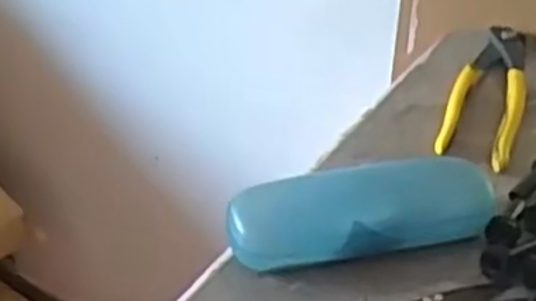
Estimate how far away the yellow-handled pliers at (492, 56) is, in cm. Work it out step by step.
Edges: (521, 34), (435, 153)
Actual size parallel to the image plane ≈ 9.9 cm
Size in the image = √((521 - 435)² + (153 - 34)²) = 147 px
Focal length ≈ 860 px
Depth = focal length · actual size / size in the image = 860 · 9.9 / 147 = 57.9 cm
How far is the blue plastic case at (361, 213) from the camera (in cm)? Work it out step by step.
Edges: (228, 230), (494, 191)
Actual size parallel to the image plane ≈ 14.5 cm
Size in the image = √((494 - 228)² + (230 - 191)²) = 269 px
Depth = focal length · actual size / size in the image = 860 · 14.5 / 269 = 46.4 cm
